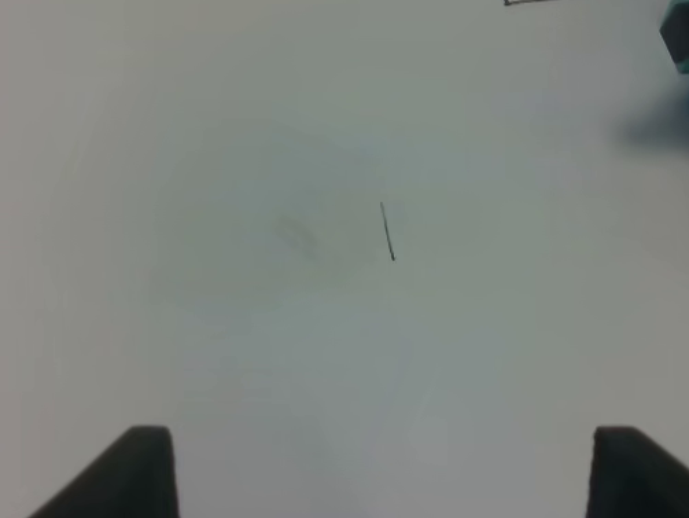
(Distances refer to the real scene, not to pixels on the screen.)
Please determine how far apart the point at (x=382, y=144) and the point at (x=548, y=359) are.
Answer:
14.1 cm
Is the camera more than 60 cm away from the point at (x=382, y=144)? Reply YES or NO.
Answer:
NO
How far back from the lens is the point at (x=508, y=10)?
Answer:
48.5 cm
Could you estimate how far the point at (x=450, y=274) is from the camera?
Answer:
39.1 cm
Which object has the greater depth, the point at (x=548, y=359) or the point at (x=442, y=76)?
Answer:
the point at (x=442, y=76)
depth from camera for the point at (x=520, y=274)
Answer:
39.1 cm
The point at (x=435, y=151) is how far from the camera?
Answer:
43.0 cm
